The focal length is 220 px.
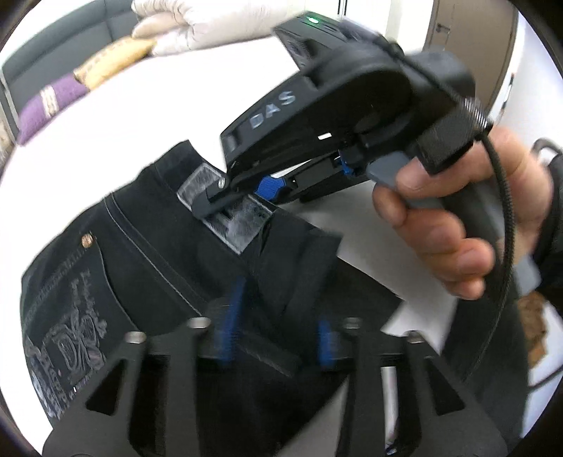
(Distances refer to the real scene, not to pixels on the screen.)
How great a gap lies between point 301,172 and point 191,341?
12.7 cm

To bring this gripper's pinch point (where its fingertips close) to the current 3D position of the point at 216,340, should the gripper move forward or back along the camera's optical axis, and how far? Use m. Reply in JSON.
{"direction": "back", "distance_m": 0.061}

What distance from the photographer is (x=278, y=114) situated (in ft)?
0.221

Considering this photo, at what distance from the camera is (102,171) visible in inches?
8.81

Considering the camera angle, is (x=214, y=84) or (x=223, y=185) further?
(x=214, y=84)

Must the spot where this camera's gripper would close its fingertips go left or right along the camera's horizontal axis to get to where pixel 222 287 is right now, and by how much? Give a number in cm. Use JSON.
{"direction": "left", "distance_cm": 3.8}

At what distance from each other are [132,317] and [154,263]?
0.044 m

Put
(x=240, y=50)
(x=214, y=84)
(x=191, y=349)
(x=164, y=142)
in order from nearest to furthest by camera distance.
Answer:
1. (x=191, y=349)
2. (x=164, y=142)
3. (x=214, y=84)
4. (x=240, y=50)

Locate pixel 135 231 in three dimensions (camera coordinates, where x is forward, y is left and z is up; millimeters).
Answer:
(157, 120, -3)

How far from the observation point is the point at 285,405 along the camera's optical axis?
0.098m

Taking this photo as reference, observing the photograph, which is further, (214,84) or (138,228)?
(214,84)

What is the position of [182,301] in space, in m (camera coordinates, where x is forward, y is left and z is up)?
(0.130, 0.063, -0.049)

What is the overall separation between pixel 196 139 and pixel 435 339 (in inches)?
13.14

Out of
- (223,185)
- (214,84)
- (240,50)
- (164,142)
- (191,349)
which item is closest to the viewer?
(191,349)

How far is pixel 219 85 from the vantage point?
364 mm

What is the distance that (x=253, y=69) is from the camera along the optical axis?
1.400ft

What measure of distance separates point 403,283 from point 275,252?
10.8cm

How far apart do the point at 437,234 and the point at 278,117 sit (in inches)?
3.21

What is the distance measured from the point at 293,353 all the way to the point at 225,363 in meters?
0.071

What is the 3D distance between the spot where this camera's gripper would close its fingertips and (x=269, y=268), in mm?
18

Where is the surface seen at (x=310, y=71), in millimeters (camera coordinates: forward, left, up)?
(61, -11, 54)

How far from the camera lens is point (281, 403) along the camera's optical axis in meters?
0.098

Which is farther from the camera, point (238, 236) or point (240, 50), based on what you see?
point (240, 50)

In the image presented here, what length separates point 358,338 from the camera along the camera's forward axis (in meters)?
0.069

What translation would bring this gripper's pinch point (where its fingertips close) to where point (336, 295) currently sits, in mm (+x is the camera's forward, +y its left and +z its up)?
(9, -40, -12)

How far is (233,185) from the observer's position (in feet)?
0.368

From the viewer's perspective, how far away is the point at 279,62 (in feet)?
1.542
